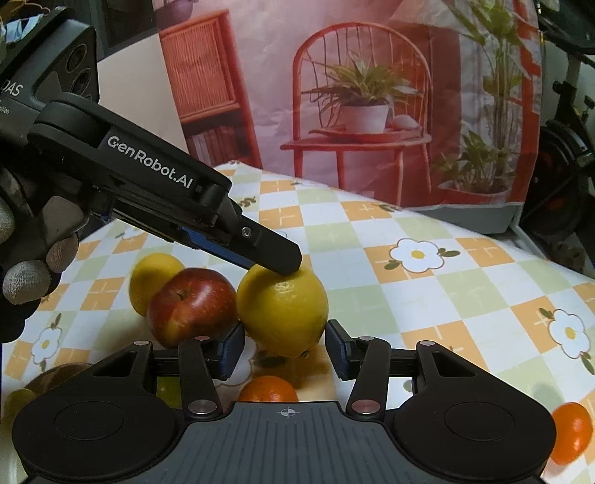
Out of the point at (138, 398) and the red printed backdrop at pixel (372, 93), the one further from the camera is the red printed backdrop at pixel (372, 93).
Out of the red apple at pixel (190, 305) and the mandarin at pixel (268, 389), closest to the camera is the mandarin.
From the viewpoint of this photo, the point at (253, 286) is 141 millimeters away.
